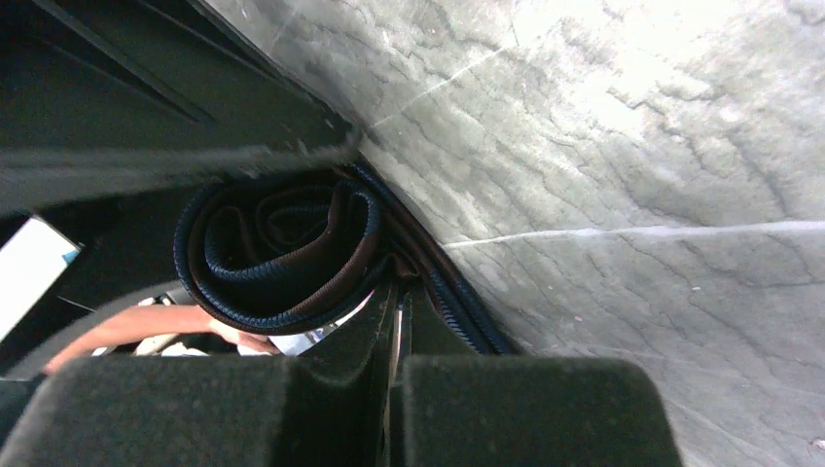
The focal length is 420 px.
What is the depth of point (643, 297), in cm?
8.5
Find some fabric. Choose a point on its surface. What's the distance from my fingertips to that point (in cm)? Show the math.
Where the fingertips would meet: at (403, 284), depth ≈ 14.9 cm
Fabric: at (259, 282), depth ≈ 12.7 cm
Ahead = object depth - fingertip depth = 12.7 - 14.9 = -2.2 cm
Right of the fingertips ≈ -4.3 cm
Down from the fingertips ≈ -0.3 cm
Straight-line distance = sqrt(ahead^2 + right^2 + down^2) = sqrt((-2.2)^2 + (-4.3)^2 + (-0.3)^2) = 4.8 cm
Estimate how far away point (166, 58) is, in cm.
9.7
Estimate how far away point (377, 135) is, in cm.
11.7
